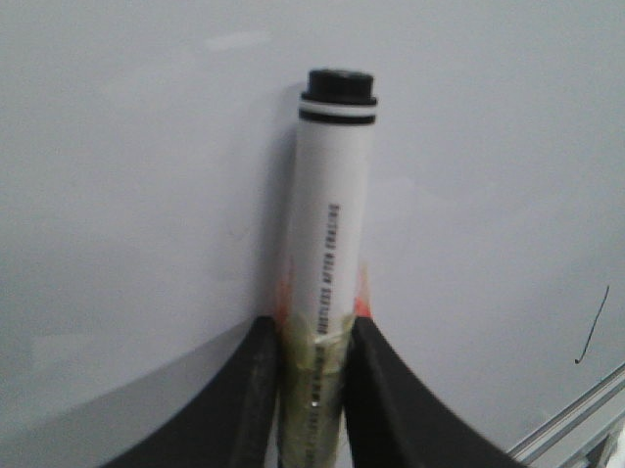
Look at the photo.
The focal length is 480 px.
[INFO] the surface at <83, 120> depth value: 7.8 centimeters
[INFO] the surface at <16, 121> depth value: 7.3 centimeters
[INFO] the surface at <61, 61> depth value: 7.2 centimeters
